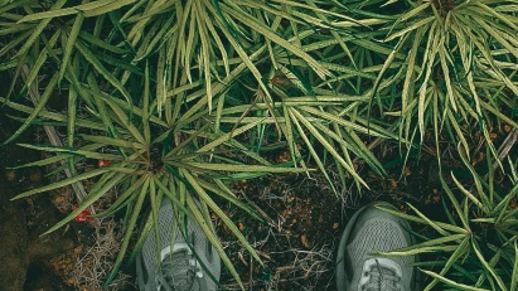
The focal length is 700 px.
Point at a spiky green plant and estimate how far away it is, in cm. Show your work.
Position in the image: (150, 163)
Edges: (9, 107), (296, 170)
Size in the image = sqrt((296 - 9)^2 + (170 - 107)^2) = 294 px
Actual size ≈ 33.1 cm
Distance from the camera = focal length * actual size / size in the image = 700 * 33.1 / 294 = 78.8 cm
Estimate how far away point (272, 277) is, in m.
0.97
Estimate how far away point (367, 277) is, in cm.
94.2
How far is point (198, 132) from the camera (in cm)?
76.4
